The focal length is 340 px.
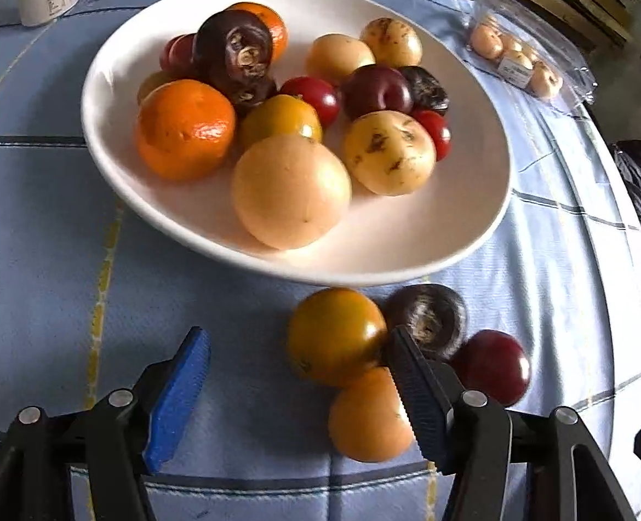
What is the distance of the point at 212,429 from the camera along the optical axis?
0.12 metres

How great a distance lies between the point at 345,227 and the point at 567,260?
0.632 feet

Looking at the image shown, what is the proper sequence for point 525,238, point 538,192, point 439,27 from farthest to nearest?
1. point 439,27
2. point 538,192
3. point 525,238

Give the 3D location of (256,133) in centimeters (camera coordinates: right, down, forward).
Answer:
(-2.7, -5.3, 13.2)

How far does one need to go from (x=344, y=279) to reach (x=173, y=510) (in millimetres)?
121

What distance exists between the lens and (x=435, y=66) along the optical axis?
21.9 centimetres

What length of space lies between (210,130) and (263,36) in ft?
0.17

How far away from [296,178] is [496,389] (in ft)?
0.41

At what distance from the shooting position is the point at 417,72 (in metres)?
0.19

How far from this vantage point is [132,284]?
13.2cm

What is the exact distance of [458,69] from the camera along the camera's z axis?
0.695 ft

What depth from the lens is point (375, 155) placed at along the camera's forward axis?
0.460ft

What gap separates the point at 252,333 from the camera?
139 mm

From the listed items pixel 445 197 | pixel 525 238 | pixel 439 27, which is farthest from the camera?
pixel 439 27

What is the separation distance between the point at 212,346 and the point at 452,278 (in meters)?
0.13

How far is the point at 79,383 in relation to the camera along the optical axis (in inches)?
4.33

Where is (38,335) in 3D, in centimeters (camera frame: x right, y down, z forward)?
(-12.7, 3.6, 11.0)

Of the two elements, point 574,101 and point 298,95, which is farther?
point 574,101

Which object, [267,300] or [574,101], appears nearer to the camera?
[267,300]

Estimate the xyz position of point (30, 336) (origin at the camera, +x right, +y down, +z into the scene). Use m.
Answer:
(-0.131, 0.037, 0.108)

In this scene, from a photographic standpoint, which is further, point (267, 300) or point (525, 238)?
point (525, 238)

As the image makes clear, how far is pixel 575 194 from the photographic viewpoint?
25.2 cm

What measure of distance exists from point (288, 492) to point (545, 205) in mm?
268
